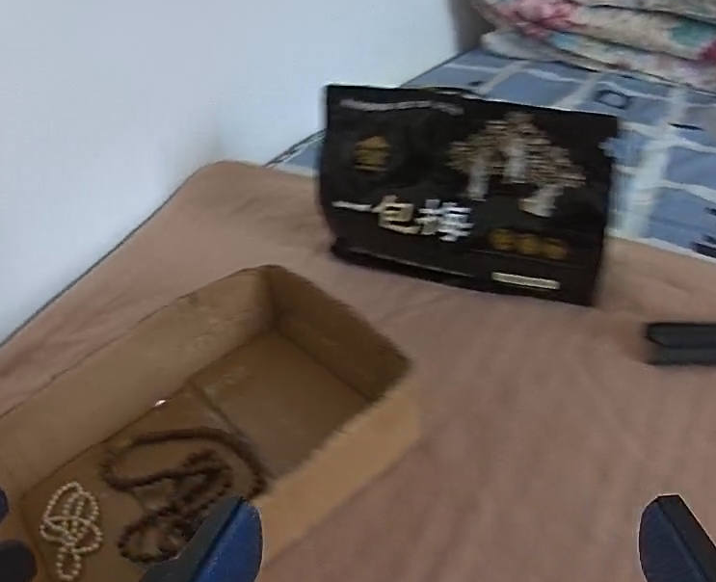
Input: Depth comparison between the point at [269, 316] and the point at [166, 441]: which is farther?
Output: The point at [269, 316].
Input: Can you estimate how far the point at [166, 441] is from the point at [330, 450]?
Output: 14.9 centimeters.
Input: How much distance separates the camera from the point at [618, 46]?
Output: 92.0 centimeters.
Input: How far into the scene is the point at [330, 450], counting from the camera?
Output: 28.6 centimeters.
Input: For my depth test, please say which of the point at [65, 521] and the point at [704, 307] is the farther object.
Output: The point at [704, 307].
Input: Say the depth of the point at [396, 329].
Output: 44.4 centimeters.
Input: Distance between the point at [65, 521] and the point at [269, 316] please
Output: 21.1 centimeters.
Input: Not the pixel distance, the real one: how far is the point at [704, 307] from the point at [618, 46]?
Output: 70.3 centimeters.
